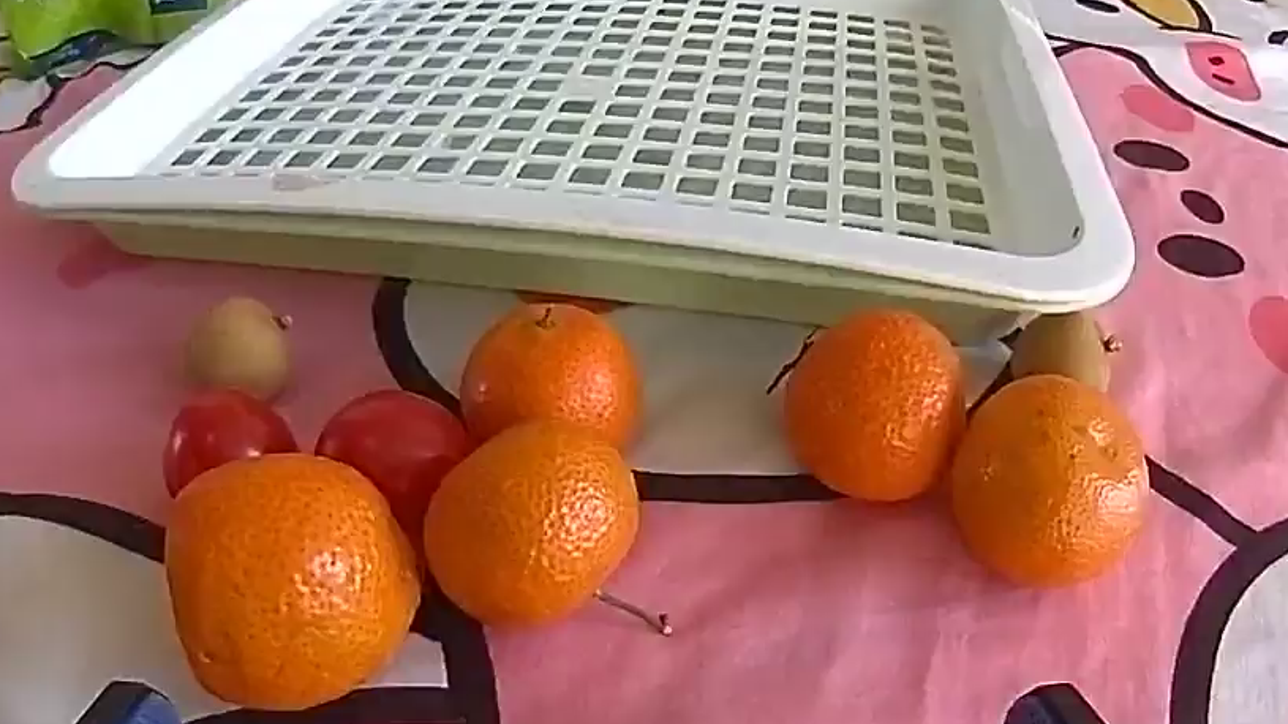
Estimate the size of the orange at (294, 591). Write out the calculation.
Actual span ≈ 4.2 cm
Opposite edges: (272, 455), (314, 705)
Span in pixels = √((314 − 272)² + (705 − 455)²) = 254 px
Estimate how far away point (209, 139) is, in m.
0.323
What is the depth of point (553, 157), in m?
0.286
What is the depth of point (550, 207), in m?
0.215
